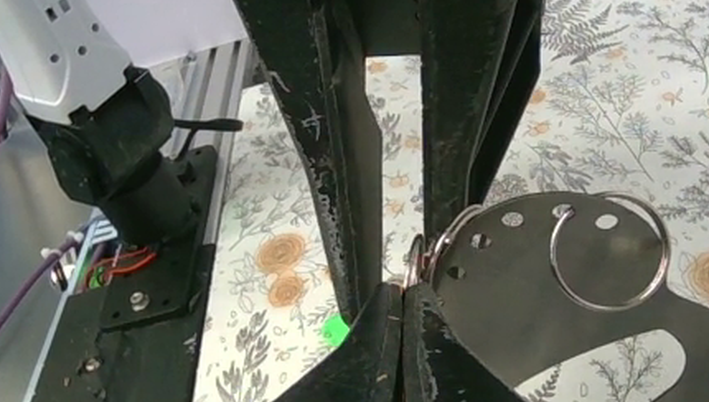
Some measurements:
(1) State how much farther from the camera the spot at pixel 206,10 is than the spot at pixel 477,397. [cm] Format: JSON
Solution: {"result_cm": 72.9}
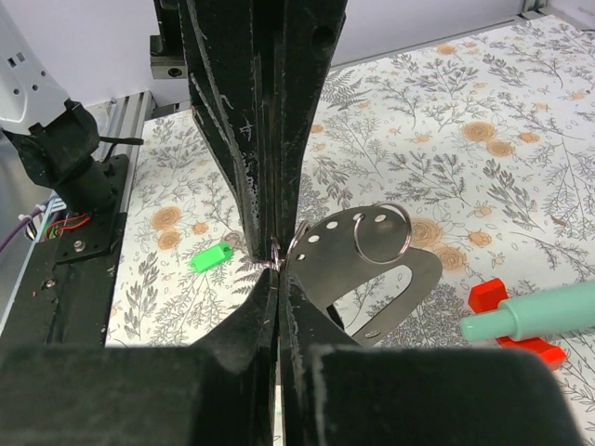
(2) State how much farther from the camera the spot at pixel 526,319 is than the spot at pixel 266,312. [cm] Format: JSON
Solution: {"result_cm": 20.3}
